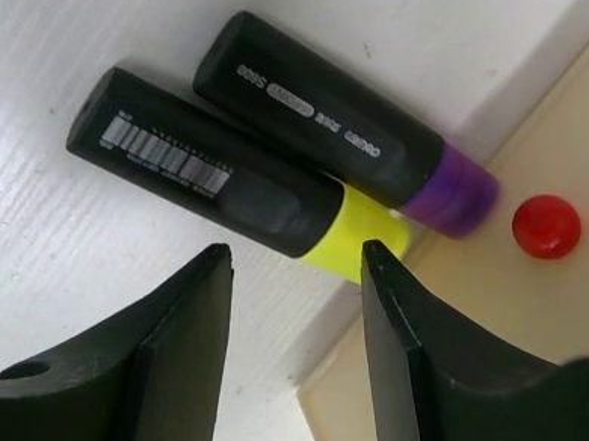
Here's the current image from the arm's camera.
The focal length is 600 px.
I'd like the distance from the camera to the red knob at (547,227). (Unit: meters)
0.171

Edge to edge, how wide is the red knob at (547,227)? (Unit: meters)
0.019

